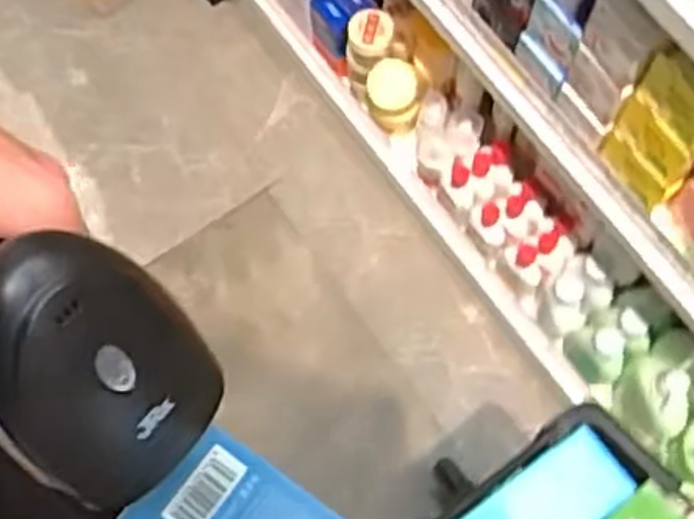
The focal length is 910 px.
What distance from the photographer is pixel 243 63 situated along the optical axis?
5.067 feet

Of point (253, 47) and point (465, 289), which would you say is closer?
point (465, 289)

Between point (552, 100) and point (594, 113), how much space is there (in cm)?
7.0

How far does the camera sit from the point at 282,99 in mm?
1485

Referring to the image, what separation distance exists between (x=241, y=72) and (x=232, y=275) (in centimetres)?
37.0

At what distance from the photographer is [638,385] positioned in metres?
1.070

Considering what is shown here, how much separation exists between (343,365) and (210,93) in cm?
53.4

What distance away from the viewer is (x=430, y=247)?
1380 millimetres

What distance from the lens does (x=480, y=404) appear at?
130.7 centimetres

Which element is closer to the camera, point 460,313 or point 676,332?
point 676,332

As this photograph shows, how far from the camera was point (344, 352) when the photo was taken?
136.1cm

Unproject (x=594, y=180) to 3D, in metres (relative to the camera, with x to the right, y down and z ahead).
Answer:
(0.255, -0.081, 0.928)

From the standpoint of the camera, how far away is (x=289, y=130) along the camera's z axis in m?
1.491

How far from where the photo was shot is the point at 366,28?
119.2 centimetres

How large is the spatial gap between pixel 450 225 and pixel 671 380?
0.359 meters

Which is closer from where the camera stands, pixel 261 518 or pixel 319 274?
pixel 261 518

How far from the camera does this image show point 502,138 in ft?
3.945

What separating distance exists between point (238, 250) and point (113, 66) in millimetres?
423

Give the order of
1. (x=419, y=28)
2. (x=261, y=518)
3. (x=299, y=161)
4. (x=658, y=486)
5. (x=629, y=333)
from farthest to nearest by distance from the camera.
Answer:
1. (x=299, y=161)
2. (x=419, y=28)
3. (x=629, y=333)
4. (x=658, y=486)
5. (x=261, y=518)

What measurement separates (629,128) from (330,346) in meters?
0.666

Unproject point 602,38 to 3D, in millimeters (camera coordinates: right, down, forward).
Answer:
(223, -193, 785)

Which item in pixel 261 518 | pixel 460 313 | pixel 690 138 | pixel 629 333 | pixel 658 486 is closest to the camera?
pixel 261 518

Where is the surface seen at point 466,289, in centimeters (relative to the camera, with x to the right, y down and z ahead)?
(17.7, 4.5, 134.8)
